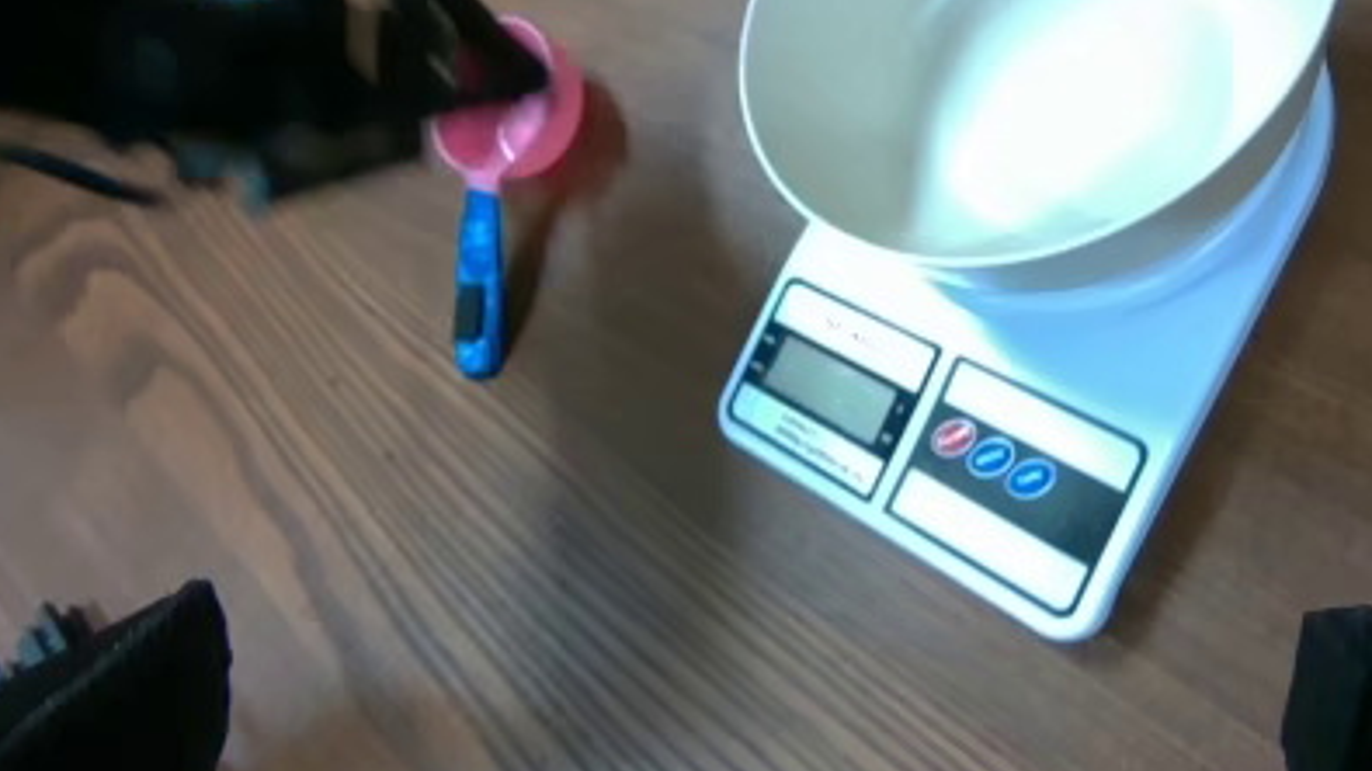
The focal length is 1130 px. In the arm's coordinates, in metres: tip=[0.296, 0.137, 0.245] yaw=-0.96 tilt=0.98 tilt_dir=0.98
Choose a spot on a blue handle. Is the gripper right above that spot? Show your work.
Blue handle: pixel (484, 210)
Where the gripper would land: (1232, 755)
Offset right in the image ≈ -0.277 m
Offset up in the image ≈ 0.223 m
Image right, in the arm's axes = (cos(yaw), sin(yaw)) = (cos(-0.96), sin(-0.96)) = (0.574, -0.819)
Image up, in the arm's axes = (-sin(yaw), cos(yaw)) = (0.819, 0.574)
Move = offset right × image right + offset up × image up = -0.277 × (0.574, -0.819) + 0.223 × (0.819, 0.574) = (0.024, 0.355) m
Target = tip + move = (0.296, 0.137) + (0.024, 0.355) = (0.320, 0.492) m
Distance to move = √(0.024² + 0.355²) = 0.356 m
Lined up (within 0.02 m)? 0.356 ≥ 0.02, so no
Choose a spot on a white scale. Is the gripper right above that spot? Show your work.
White scale: pixel (984, 418)
Where the gripper would land: (1232, 755)
Offset right in the image ≈ -0.055 m
Offset up in the image ≈ 0.094 m
Image right, in the arm's axes = (cos(yaw), sin(yaw)) = (cos(-0.96), sin(-0.96)) = (0.574, -0.819)
Image up, in the arm's axes = (-sin(yaw), cos(yaw)) = (0.819, 0.574)
Move = offset right × image right + offset up × image up = -0.055 × (0.574, -0.819) + 0.094 × (0.819, 0.574) = (0.045, 0.099) m
Target = tip + move = (0.296, 0.137) + (0.045, 0.099) = (0.341, 0.236) m
Distance to move = √(0.045² + 0.099²) = 0.109 m
Lined up (within 0.02 m)? 0.109 ≥ 0.02, so no
